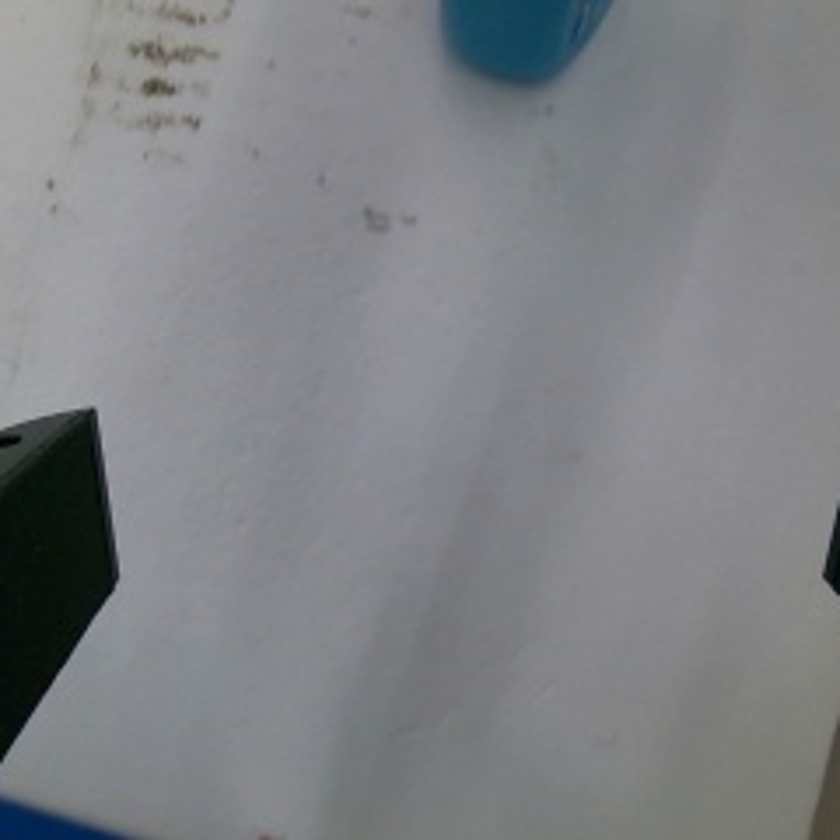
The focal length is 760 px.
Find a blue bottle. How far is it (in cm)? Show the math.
Pixel: (519, 40)
Edge pixels: (449, 40), (586, 40)
Apparent span = 586 − 449 = 137 px
Actual span ≈ 3.8 cm
Distance = focal length × actual span / apparent span = 760 × 3.8 / 137 = 21.1 cm
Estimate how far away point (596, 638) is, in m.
0.217
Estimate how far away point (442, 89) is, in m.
0.227
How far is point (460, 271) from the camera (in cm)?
22.4
